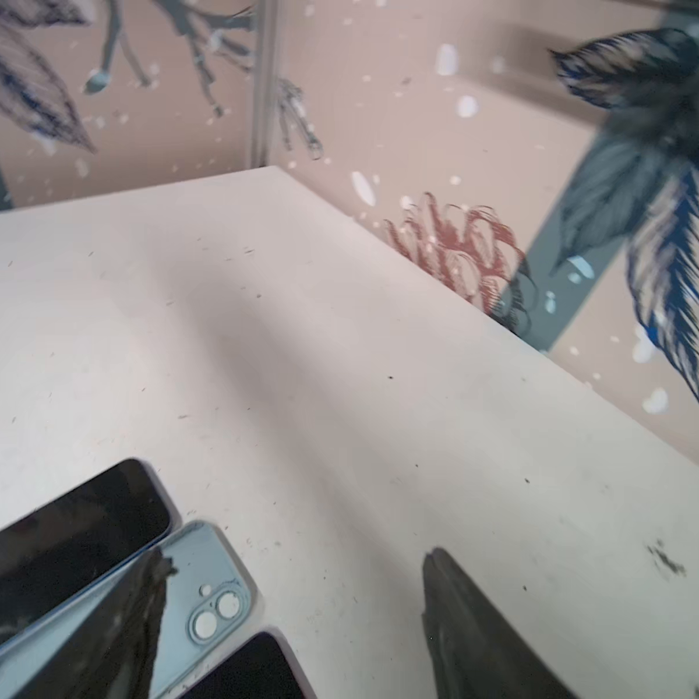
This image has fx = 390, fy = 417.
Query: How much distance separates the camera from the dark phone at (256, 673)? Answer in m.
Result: 0.239 metres
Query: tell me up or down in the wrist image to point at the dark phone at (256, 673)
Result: Down
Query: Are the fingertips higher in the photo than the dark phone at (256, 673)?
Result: Yes
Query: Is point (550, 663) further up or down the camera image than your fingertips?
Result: Down
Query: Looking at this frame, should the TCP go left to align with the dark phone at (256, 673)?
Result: Yes
